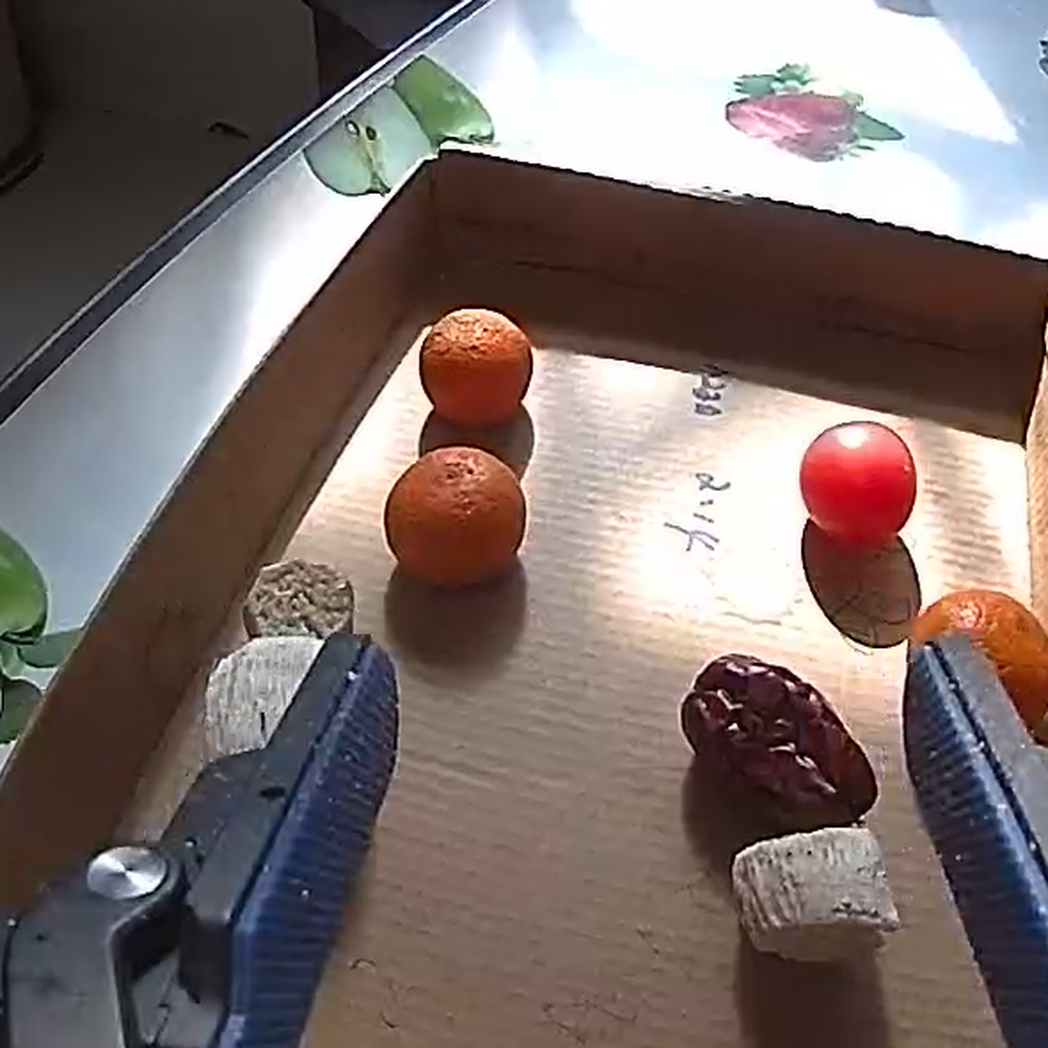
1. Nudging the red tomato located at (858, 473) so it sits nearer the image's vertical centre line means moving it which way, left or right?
Left.
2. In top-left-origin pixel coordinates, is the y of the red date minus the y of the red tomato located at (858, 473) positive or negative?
Positive.
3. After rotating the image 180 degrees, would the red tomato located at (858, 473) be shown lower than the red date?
Yes.
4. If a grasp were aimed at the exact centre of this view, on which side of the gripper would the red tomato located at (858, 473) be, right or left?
Right.
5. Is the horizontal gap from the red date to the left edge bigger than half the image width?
Yes.
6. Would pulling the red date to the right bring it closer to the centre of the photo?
No.
